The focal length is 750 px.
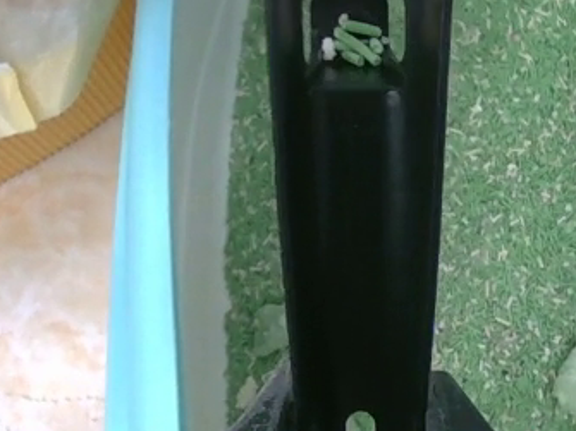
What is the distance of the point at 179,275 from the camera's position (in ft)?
0.969

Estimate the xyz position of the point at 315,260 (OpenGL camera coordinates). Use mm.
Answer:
(4, -7, -107)

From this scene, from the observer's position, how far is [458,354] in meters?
0.380

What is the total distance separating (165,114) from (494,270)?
0.198 meters

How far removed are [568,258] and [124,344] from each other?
0.761 feet

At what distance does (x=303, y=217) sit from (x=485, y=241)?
312 mm

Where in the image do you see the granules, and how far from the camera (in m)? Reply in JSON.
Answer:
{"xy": [559, 206], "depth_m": 0.397}

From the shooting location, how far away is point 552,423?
36.2 centimetres

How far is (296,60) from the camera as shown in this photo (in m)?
0.102

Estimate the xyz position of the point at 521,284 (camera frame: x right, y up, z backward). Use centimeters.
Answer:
(12.6, -3.7, -38.8)

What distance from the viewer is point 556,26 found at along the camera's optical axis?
0.432 metres

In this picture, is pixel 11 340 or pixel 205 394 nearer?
pixel 205 394

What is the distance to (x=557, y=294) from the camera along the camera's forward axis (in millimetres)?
383

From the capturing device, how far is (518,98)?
42.1cm

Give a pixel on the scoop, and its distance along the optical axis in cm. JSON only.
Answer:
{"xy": [358, 206], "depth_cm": 10.5}

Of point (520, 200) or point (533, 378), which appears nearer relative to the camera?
point (533, 378)

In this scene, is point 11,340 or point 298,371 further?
point 11,340

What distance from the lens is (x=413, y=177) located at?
10.4 cm

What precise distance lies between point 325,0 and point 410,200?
29 mm
